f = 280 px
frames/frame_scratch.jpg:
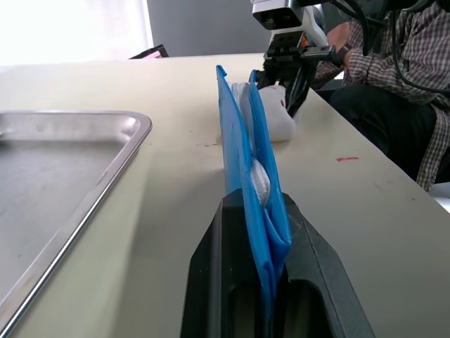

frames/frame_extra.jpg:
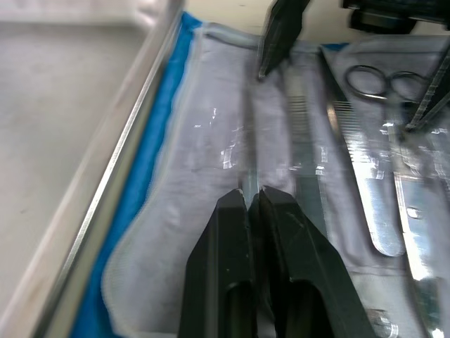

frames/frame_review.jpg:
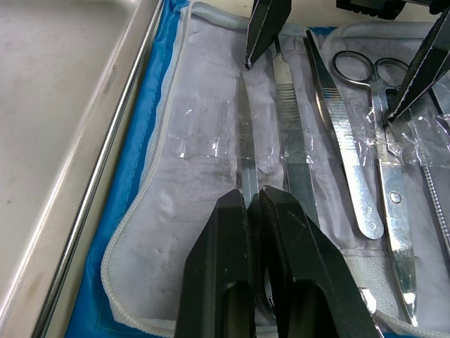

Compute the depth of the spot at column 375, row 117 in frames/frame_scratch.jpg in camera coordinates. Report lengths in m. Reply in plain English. 0.792 m or so.
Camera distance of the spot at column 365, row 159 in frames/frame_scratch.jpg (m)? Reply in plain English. Its depth is about 0.245 m.
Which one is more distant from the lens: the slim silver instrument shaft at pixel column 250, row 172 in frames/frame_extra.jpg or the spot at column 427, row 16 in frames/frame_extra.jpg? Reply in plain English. The spot at column 427, row 16 in frames/frame_extra.jpg, by depth.
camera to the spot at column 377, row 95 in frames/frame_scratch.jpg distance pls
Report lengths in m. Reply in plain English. About 0.802 m.
